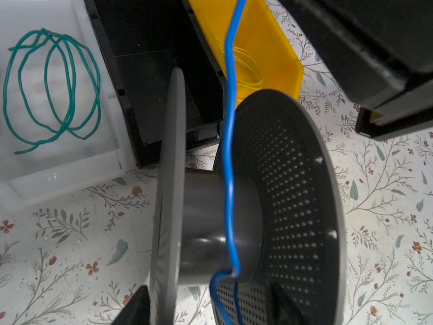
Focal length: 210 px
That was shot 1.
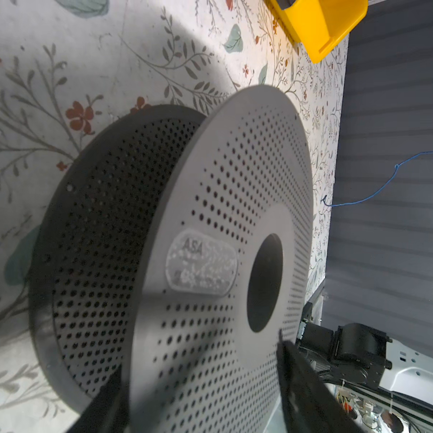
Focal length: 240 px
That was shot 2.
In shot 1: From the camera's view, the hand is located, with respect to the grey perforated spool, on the left.
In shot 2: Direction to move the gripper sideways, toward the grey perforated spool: left.
